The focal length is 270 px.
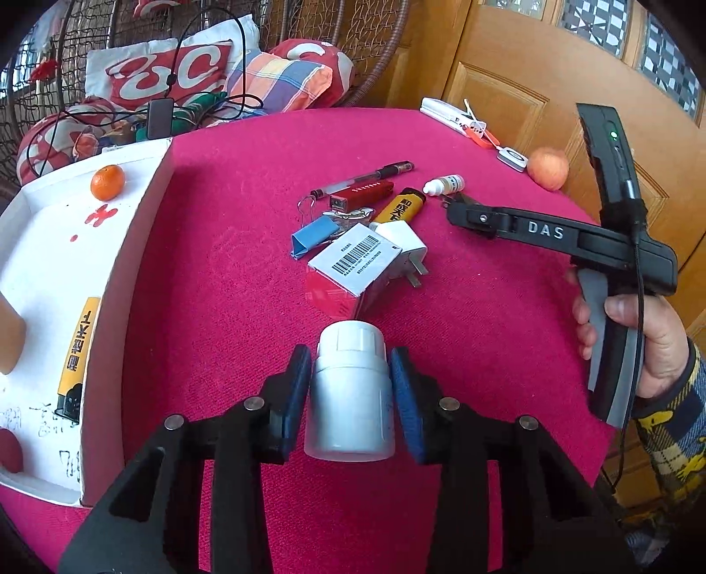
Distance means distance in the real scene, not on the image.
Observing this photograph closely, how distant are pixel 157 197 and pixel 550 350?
0.343 meters

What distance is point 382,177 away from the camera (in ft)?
0.869

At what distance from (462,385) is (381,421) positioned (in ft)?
0.244

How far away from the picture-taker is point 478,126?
45.4cm

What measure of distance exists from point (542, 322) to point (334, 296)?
176 millimetres

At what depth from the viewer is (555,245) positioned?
115 millimetres

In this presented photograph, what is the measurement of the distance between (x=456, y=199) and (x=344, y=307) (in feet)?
0.461

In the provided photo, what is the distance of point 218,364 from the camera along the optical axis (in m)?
0.125

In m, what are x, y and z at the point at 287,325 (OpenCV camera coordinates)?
(-0.034, 0.020, 0.148)

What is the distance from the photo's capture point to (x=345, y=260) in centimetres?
14.2

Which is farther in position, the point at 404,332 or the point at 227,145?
the point at 227,145

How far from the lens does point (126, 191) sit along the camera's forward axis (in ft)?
0.637

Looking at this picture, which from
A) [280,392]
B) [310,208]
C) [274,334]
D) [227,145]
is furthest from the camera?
[227,145]

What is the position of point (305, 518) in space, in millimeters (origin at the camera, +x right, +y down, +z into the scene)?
(-19, 101, 87)

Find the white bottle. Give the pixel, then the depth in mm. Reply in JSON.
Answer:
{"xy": [350, 395], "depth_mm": 95}

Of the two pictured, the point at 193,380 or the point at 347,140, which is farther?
the point at 347,140

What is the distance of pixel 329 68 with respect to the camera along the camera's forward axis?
34.7cm

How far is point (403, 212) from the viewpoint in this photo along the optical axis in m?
0.213
